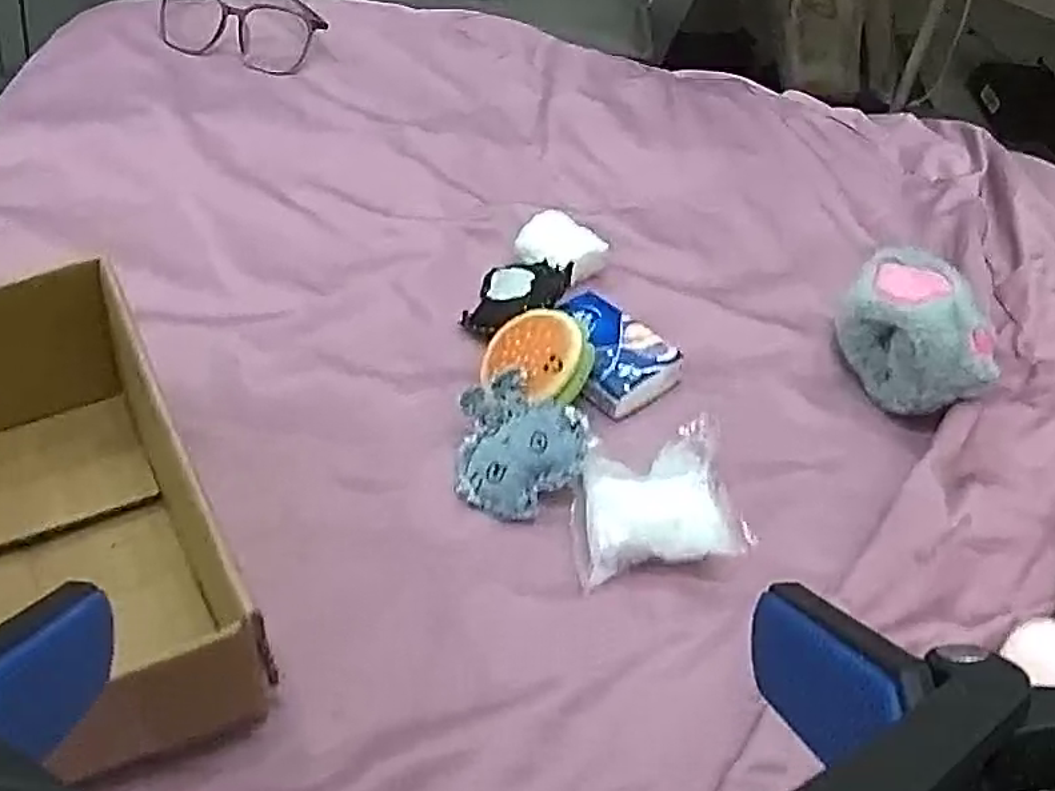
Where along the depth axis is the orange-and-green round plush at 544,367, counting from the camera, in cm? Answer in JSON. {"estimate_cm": 48.5}
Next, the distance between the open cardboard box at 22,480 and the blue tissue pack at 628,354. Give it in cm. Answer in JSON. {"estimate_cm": 31.4}
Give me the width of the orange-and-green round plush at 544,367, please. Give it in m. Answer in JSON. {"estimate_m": 0.052}
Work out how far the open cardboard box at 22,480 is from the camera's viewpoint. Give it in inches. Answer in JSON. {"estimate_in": 17.7}
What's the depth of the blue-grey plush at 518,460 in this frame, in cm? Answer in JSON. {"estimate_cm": 46.0}
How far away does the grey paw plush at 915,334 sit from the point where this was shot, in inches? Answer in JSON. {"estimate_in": 19.4}
